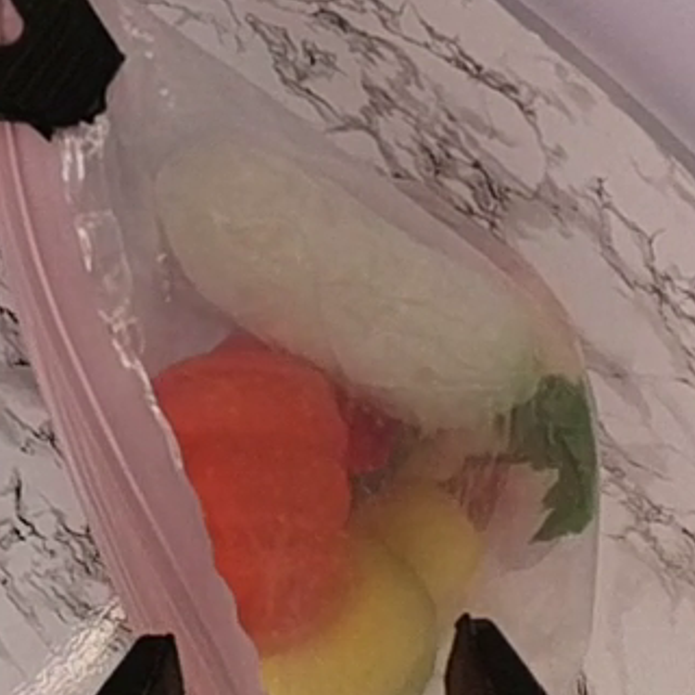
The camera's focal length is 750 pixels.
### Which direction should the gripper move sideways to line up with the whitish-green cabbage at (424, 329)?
Right

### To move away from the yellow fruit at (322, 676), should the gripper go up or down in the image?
Up

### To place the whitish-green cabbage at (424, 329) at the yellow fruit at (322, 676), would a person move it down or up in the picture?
Down

